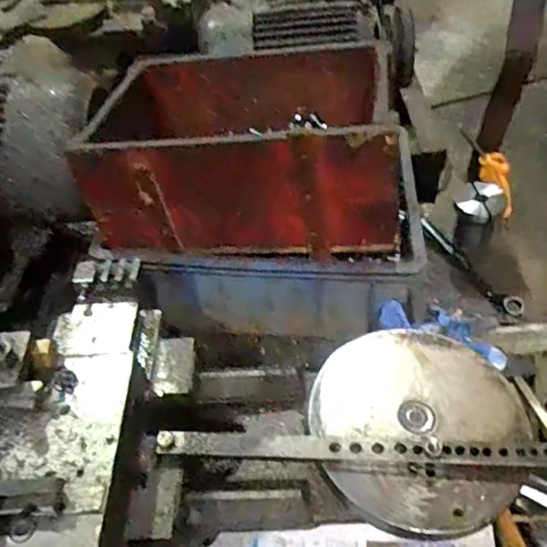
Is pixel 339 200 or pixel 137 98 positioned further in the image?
pixel 137 98

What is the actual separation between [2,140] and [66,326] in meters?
0.26

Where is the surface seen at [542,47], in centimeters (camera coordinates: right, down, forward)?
(114.6, -96.4, 229.5)

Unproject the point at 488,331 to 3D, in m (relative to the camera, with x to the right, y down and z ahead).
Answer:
(0.272, 0.074, 0.681)

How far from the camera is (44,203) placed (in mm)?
710

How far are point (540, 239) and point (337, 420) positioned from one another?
7.721 ft

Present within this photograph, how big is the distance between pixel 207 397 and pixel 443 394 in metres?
0.23

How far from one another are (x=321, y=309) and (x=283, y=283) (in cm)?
7.3

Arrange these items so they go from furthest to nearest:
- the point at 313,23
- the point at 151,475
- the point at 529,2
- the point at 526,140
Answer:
the point at 526,140 → the point at 313,23 → the point at 529,2 → the point at 151,475

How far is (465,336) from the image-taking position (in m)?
0.66

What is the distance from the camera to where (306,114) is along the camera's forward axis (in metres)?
0.77

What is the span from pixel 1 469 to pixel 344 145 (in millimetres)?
406

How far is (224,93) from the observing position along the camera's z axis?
75.7 centimetres

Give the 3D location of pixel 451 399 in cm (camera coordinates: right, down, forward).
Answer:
(16.6, 11.8, 50.3)

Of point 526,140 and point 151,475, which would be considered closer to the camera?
point 151,475

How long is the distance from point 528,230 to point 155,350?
2404mm

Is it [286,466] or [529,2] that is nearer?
[286,466]

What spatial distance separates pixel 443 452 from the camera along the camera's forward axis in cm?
45.0

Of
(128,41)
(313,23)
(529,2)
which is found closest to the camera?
(529,2)

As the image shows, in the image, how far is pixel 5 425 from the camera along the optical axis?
1.434ft

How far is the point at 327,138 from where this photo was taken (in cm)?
52.4

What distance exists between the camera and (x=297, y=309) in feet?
2.28

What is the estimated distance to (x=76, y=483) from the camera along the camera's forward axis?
0.40 m
